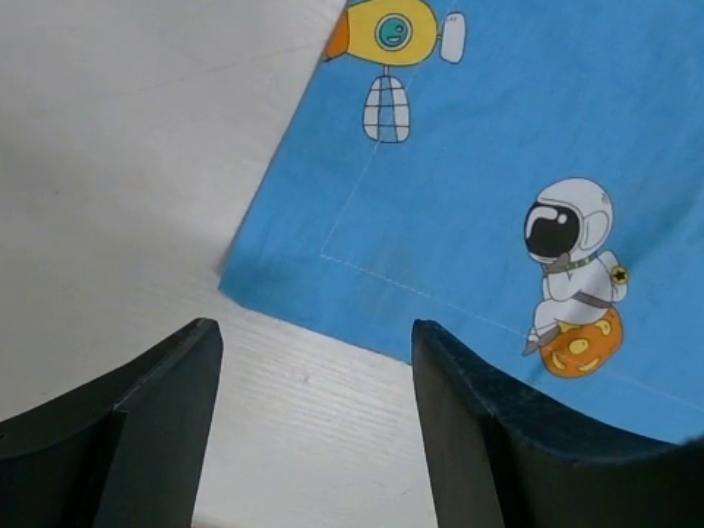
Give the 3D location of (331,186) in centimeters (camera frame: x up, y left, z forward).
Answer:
(2.6, 0.7, 19.2)

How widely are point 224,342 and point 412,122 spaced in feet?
0.326

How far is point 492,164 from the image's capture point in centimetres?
20.2

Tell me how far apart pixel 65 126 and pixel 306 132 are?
7.2cm

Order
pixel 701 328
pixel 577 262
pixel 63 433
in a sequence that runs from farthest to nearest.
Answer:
1. pixel 701 328
2. pixel 577 262
3. pixel 63 433

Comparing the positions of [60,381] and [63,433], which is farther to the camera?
[60,381]

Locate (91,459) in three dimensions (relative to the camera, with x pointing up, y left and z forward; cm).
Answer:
(-2.6, 3.4, 7.3)

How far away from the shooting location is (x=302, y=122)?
0.599 ft

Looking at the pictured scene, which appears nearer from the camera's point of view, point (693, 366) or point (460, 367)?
point (460, 367)

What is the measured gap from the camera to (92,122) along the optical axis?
16.6 centimetres

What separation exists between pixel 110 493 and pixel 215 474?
0.147m

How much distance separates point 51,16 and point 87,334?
9.7cm

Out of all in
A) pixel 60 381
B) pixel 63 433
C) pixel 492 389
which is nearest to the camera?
pixel 63 433

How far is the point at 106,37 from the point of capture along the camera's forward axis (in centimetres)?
16.0

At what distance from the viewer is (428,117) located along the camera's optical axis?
192 millimetres

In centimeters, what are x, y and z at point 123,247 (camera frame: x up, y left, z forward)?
(0.5, 7.3, 18.1)

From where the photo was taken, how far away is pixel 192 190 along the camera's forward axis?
0.180 meters

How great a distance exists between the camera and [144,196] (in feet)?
0.581

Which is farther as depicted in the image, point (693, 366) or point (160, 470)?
point (693, 366)

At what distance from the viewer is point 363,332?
0.694 ft

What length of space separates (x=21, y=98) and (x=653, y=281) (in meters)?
0.236

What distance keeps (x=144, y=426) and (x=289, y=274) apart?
0.357 ft

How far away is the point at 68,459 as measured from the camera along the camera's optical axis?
0.219 ft
